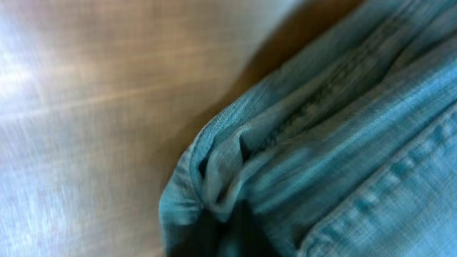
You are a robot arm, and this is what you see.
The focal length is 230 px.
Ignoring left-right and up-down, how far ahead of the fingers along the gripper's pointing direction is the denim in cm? 3.9
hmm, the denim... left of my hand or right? right
